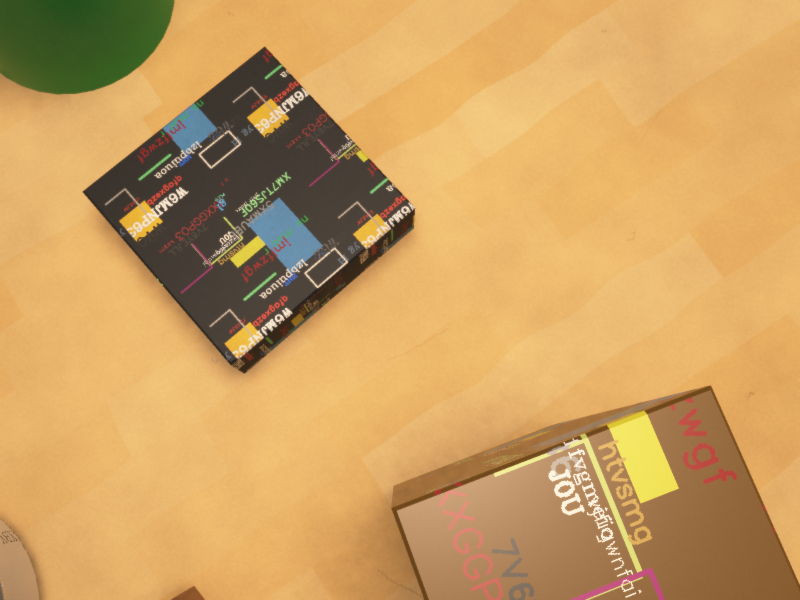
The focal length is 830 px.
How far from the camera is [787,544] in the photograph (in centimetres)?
30.4

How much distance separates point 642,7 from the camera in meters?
0.345

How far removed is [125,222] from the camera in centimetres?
29.7

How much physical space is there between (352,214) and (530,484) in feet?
0.543

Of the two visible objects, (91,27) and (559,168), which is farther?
(559,168)

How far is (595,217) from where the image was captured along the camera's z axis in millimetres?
328

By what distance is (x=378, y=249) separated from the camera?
12.20 inches

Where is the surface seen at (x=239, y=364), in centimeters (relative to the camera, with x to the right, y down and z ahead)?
(-5.7, 2.3, 29.6)

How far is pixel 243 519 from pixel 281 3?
0.682 ft

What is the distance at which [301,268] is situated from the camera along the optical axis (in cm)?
29.4

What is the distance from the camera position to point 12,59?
30.9cm

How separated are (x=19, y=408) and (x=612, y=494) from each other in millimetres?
243

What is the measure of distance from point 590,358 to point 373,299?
86 mm

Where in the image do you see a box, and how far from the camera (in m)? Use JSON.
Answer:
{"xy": [252, 209], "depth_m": 0.298}

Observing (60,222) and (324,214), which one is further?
(60,222)

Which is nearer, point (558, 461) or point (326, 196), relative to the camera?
point (558, 461)

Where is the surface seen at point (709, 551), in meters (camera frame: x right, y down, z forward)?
(0.055, 0.045, 0.149)

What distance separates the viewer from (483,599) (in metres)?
0.147
